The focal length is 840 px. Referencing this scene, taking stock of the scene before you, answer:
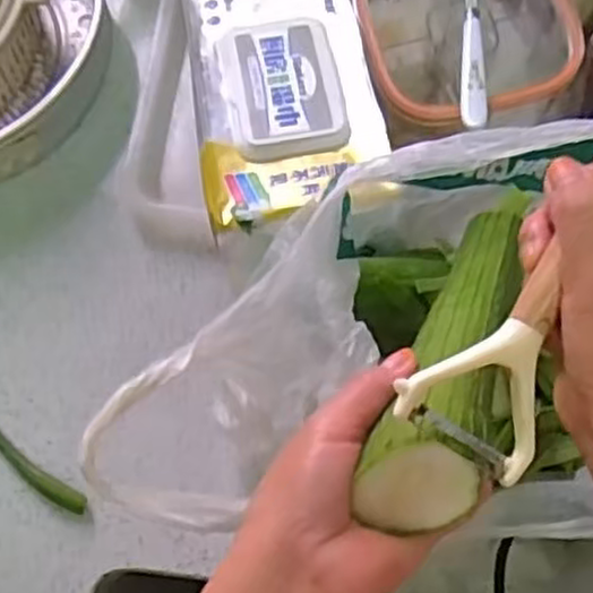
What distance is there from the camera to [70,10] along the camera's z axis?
2.197 ft

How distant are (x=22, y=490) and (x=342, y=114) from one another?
321 mm

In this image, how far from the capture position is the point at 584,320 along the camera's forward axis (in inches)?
12.10

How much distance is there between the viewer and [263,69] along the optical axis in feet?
1.79

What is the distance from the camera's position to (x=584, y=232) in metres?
0.31

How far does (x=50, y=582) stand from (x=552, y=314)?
0.38 meters

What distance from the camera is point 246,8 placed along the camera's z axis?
1.912 ft

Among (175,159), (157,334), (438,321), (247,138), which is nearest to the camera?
(438,321)

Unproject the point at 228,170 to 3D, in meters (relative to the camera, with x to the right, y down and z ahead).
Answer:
(-0.041, -0.076, 0.514)

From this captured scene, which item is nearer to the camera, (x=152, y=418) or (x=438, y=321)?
(x=438, y=321)

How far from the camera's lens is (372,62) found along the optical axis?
1.801ft

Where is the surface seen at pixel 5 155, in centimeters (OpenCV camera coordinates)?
(-19.9, -9.6, 58.6)

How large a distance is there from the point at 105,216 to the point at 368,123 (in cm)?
21.5

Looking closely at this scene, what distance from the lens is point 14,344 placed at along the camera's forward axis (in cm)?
58.5

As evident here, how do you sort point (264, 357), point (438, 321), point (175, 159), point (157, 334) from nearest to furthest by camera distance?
point (438, 321)
point (264, 357)
point (157, 334)
point (175, 159)

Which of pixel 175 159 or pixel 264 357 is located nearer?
pixel 264 357

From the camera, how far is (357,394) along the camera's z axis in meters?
0.35

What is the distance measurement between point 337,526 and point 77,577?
0.28m

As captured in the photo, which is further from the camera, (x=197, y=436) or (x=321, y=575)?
(x=197, y=436)

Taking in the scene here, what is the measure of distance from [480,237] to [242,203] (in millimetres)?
146

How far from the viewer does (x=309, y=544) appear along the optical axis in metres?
0.31

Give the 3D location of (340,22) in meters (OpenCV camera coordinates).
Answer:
(0.029, -0.181, 0.571)

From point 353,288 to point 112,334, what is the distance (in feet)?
0.71
